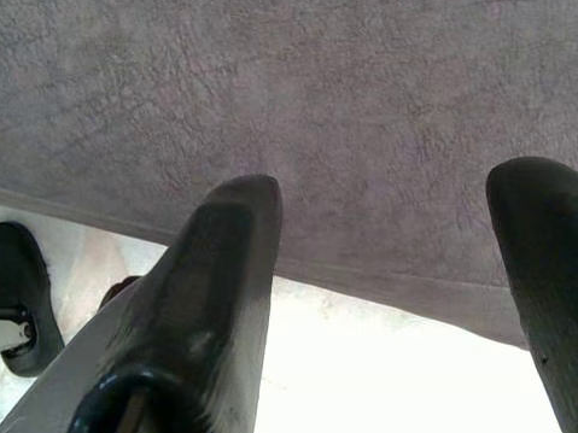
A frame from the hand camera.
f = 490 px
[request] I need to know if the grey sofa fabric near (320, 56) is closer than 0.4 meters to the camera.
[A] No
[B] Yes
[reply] B
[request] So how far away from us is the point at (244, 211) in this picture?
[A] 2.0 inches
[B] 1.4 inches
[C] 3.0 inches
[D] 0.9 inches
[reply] C
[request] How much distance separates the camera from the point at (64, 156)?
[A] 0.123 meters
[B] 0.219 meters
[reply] B
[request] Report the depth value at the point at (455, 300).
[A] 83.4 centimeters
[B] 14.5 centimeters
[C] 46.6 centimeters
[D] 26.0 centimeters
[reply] D
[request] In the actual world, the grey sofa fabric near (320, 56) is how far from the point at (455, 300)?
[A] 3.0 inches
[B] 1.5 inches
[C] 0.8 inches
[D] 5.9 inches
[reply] D
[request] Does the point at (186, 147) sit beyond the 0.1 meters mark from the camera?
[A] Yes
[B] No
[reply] A
